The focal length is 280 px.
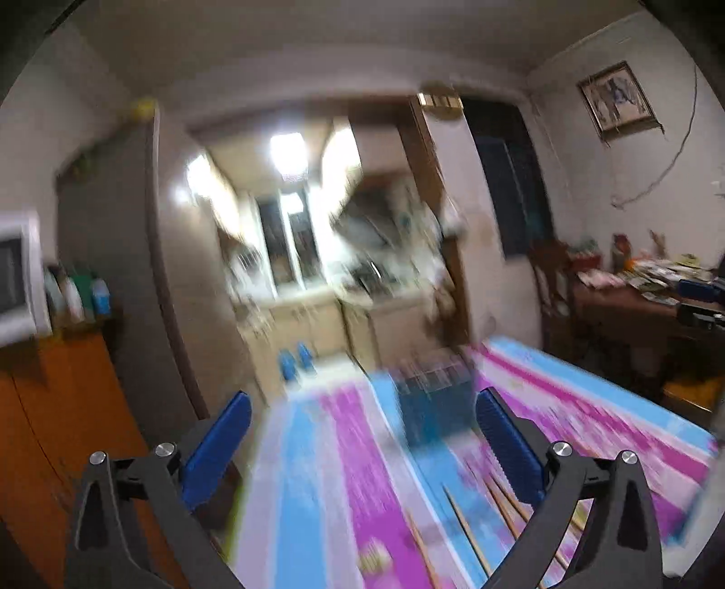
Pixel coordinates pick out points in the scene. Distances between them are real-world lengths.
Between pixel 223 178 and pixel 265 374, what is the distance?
2059 mm

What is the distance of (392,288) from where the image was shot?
91.08 inches

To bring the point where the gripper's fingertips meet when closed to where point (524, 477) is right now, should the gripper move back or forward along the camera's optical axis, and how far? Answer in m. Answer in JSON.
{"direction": "back", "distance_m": 0.068}

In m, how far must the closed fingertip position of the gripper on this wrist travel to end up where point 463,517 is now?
0.320

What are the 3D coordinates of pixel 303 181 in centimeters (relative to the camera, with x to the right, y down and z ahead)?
(-77.7, -171.7, 342.6)

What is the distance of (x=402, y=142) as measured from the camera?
1.751 metres

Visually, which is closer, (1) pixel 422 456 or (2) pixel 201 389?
(1) pixel 422 456

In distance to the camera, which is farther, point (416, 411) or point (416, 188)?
point (416, 188)

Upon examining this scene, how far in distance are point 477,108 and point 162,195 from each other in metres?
2.254

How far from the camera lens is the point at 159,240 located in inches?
26.59

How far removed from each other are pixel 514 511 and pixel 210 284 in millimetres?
1198

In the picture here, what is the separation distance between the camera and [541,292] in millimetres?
1777

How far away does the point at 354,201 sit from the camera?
2.363 meters

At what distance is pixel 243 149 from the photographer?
208.2 cm

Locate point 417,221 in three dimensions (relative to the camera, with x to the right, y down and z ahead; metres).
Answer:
(0.416, -0.652, 1.990)

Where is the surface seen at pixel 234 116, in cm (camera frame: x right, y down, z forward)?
(-75.3, -113.3, 123.0)

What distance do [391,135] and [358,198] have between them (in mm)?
733

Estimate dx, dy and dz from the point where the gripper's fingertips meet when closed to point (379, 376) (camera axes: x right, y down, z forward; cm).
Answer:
(5.2, 16.7, 68.5)

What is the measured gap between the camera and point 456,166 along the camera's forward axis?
156.0 cm

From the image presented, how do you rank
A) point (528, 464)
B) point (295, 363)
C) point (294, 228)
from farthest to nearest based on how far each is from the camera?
point (294, 228) > point (295, 363) > point (528, 464)

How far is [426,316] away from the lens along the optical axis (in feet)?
6.266

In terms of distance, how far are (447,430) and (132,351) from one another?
0.952 m

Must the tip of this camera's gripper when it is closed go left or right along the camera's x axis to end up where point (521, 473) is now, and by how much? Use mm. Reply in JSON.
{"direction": "right", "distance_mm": 50}

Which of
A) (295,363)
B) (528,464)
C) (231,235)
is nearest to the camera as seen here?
(528,464)

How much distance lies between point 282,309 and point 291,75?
8.054 ft

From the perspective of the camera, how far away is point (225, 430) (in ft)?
0.283
